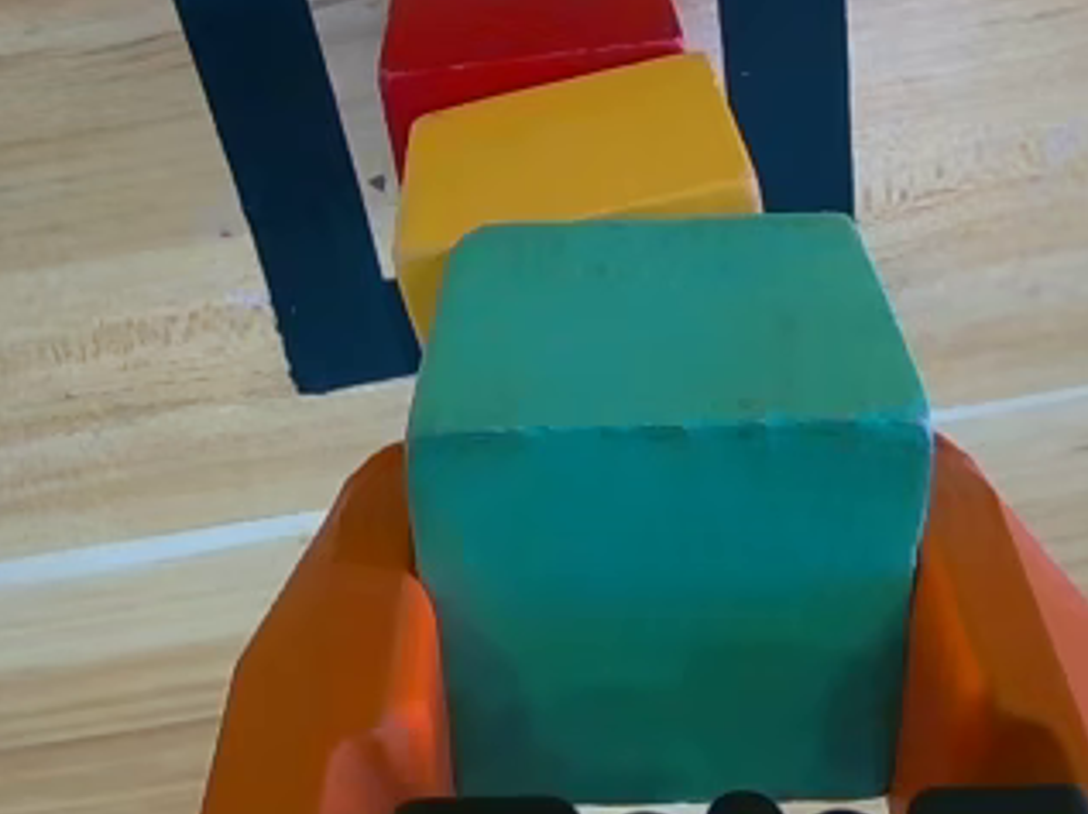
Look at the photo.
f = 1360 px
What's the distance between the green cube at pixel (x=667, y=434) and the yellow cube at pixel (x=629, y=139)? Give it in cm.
6.2 centimetres

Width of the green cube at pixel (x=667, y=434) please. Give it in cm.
4.0 centimetres

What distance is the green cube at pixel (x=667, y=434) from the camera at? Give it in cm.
10.3 centimetres

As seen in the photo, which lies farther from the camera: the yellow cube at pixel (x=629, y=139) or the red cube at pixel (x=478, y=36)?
The red cube

